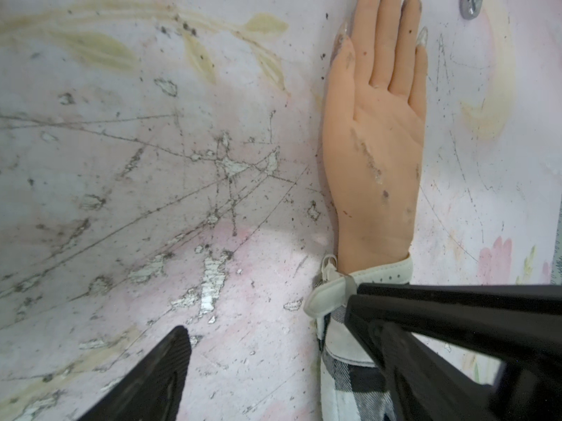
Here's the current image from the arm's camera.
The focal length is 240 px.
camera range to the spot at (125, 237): 12 centimeters.
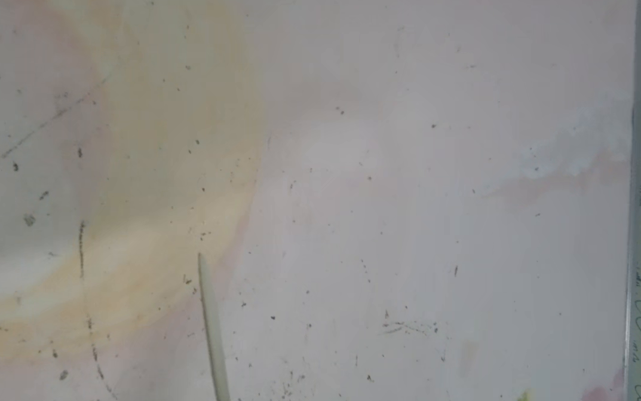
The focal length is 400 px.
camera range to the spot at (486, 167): 24 centimeters.
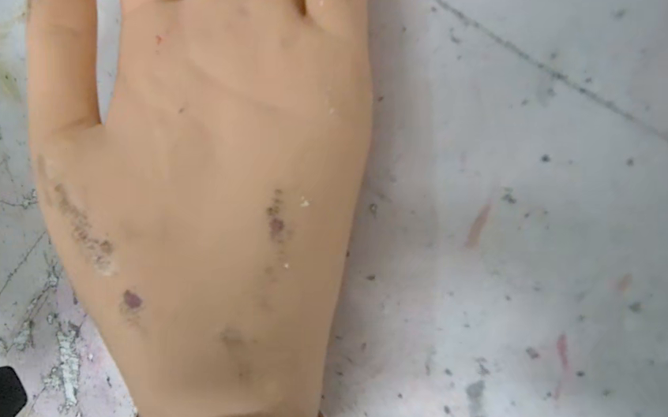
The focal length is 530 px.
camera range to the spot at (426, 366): 14 centimeters.
